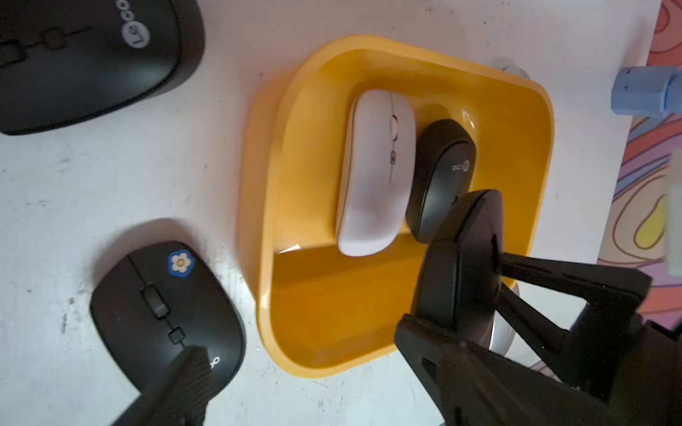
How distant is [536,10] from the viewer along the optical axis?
1.058 ft

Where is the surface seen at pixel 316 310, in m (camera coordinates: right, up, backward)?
(-0.017, -0.060, -0.231)

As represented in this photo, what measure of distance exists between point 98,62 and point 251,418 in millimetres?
234

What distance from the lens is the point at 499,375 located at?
0.137 metres

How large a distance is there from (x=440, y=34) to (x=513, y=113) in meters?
0.084

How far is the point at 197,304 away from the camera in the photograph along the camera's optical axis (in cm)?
17.6

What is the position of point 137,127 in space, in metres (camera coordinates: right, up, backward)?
(-0.101, 0.040, -0.157)

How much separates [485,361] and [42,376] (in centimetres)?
20.6

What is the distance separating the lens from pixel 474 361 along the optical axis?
0.091 m

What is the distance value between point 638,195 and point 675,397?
24.90 inches

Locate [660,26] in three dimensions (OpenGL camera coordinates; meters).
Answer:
(0.529, 0.292, -0.563)

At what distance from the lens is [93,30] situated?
0.382 ft

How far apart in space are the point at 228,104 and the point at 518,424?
0.568 ft

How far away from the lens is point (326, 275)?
0.835ft

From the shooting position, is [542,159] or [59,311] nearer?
[59,311]

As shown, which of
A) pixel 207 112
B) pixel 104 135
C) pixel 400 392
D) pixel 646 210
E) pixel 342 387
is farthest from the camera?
pixel 646 210

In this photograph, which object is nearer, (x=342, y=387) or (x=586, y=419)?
(x=586, y=419)

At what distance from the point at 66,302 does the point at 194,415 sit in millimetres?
116

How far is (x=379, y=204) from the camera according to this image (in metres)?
0.231

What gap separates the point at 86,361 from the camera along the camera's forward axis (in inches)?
6.94

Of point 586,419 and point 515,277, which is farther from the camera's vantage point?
point 515,277

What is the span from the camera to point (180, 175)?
176mm

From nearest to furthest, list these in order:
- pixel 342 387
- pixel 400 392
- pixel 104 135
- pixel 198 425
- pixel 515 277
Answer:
pixel 198 425
pixel 104 135
pixel 515 277
pixel 342 387
pixel 400 392
